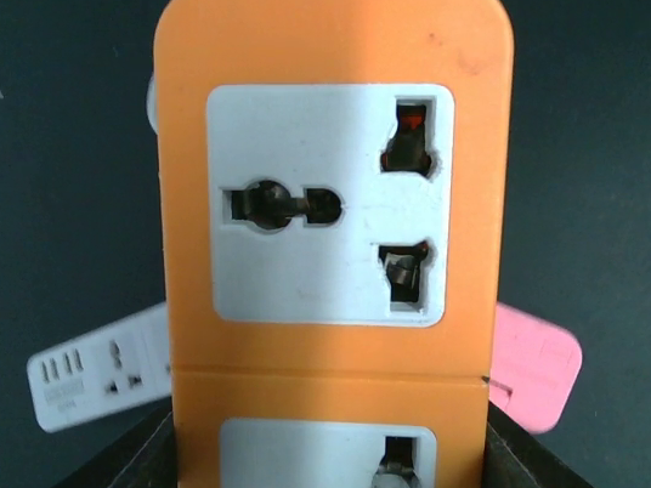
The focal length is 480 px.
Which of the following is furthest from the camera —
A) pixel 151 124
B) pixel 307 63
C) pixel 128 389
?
pixel 151 124

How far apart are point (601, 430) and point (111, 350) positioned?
0.926ft

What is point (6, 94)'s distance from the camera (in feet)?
1.231

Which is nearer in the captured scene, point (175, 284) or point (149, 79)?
point (175, 284)

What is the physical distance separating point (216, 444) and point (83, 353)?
0.845 feet

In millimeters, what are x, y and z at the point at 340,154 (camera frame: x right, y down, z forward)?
(2, -12, 65)

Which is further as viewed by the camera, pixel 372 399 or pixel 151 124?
pixel 151 124

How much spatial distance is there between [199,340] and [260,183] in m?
0.025

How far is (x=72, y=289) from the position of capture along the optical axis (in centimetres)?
33.9

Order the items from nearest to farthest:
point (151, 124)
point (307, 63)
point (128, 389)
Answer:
point (307, 63) → point (128, 389) → point (151, 124)

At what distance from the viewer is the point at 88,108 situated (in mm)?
353

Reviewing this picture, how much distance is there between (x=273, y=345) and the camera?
2.77 inches

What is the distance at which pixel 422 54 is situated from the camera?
0.206ft

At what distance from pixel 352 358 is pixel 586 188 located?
245 mm

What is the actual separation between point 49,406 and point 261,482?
0.285m

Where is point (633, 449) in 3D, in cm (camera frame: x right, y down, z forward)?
(16.1, 10.7, 24.4)

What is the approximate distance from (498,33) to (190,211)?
4.8 centimetres

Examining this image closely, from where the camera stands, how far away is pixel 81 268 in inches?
13.34

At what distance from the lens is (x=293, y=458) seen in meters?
0.073

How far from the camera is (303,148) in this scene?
6.5 cm

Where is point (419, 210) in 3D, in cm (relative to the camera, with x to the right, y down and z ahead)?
(1.3, -0.5, 6.6)

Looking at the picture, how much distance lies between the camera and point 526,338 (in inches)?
9.75

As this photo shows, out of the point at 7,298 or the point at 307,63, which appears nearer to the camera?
the point at 307,63
